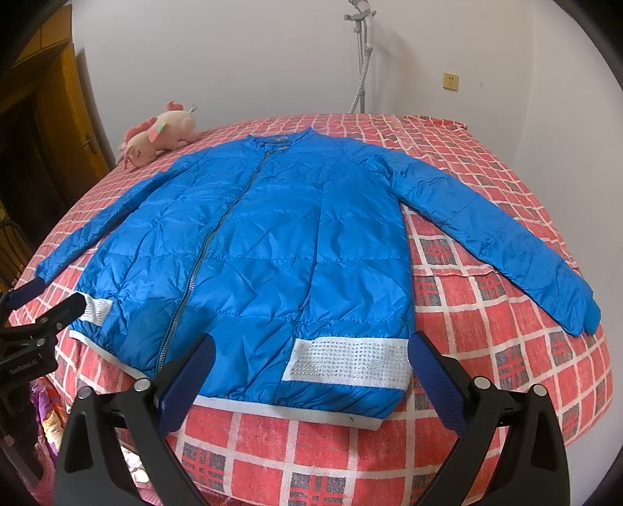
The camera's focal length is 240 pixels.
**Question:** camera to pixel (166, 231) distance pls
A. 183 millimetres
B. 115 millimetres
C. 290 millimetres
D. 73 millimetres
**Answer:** C

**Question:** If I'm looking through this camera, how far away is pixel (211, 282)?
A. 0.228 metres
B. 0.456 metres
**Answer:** A

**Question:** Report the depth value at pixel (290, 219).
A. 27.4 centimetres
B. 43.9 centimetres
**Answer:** A

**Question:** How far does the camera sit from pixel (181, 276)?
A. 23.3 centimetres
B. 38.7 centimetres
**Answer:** A

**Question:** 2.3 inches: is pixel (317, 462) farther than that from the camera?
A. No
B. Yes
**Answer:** B

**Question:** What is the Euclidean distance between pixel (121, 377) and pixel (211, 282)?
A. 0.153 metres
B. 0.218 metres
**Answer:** A

